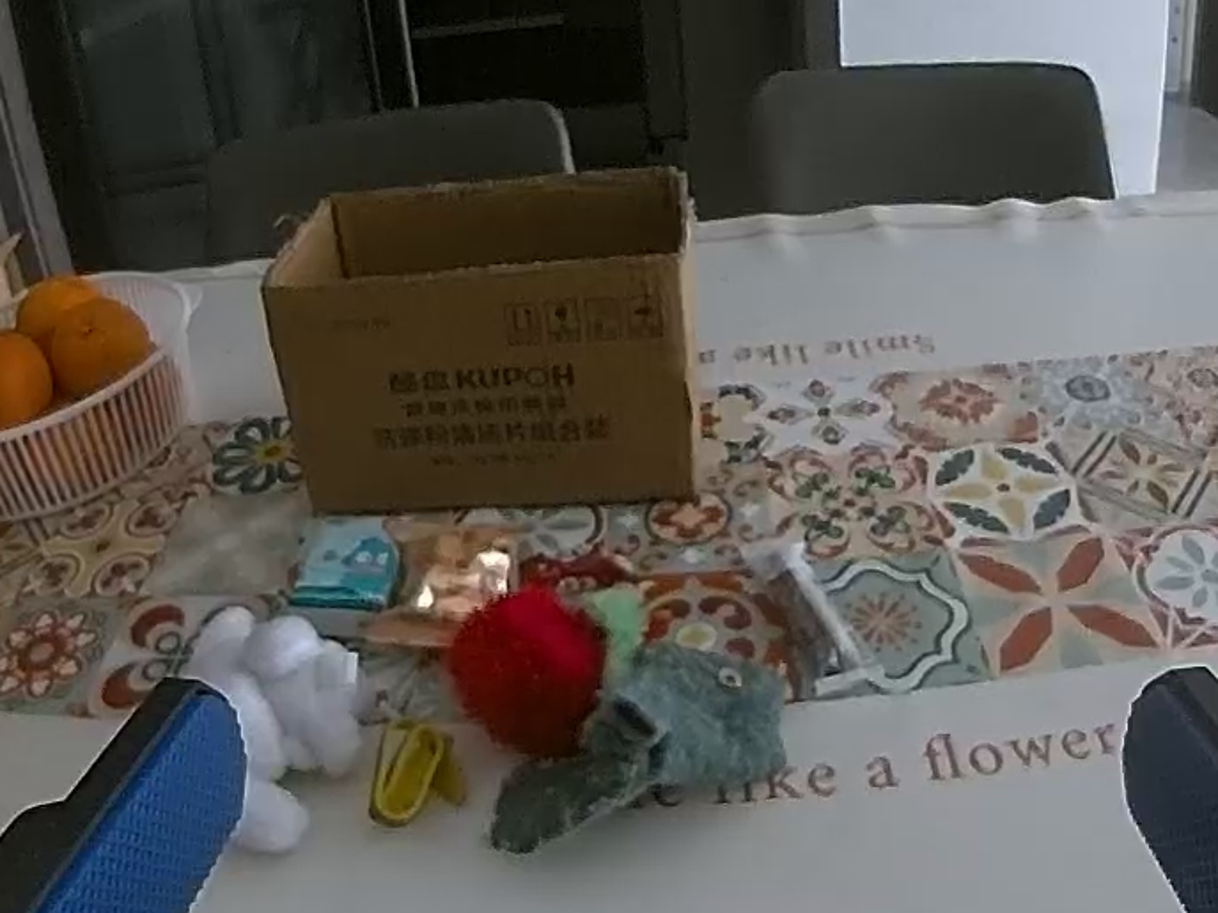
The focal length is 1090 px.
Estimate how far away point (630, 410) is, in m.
0.592
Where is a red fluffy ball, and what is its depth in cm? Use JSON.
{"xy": [530, 662], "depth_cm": 45.2}
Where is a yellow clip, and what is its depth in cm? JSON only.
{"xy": [412, 772], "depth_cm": 44.1}
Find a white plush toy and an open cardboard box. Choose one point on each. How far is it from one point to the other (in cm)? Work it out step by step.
White plush toy: pixel (284, 718), depth ≈ 43.7 cm
Open cardboard box: pixel (490, 346), depth ≈ 57.3 cm
Gap in the image plane ≈ 17.9 cm
Depth gap = 57.3 - 43.7 = 13.6 cm
Straight-line distance = √(gap in the image plane² + depth gap²) = √(17.9² + 13.6²) = 22.5 cm
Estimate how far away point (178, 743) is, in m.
0.097
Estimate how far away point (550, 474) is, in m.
0.614
